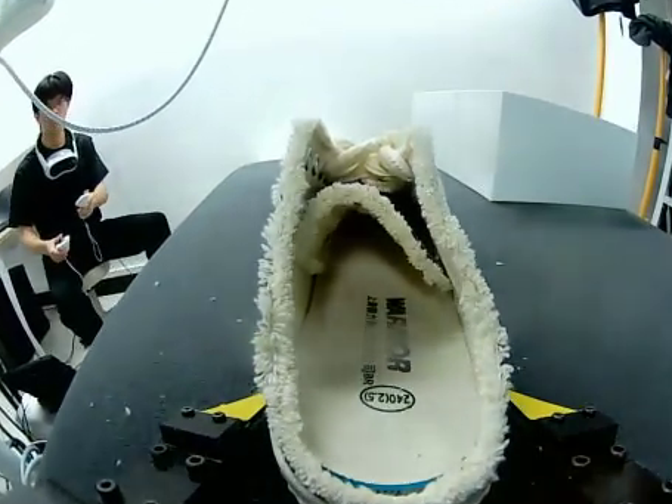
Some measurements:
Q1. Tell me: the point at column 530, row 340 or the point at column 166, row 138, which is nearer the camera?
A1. the point at column 530, row 340

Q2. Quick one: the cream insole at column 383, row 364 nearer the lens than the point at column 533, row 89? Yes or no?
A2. yes

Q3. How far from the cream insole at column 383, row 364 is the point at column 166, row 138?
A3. 168.8 cm

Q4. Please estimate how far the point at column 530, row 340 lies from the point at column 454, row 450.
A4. 10.5 cm

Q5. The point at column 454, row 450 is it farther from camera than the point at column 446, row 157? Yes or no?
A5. no

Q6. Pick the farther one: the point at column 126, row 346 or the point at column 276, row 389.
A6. the point at column 126, row 346

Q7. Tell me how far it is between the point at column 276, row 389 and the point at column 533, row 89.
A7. 189.0 cm

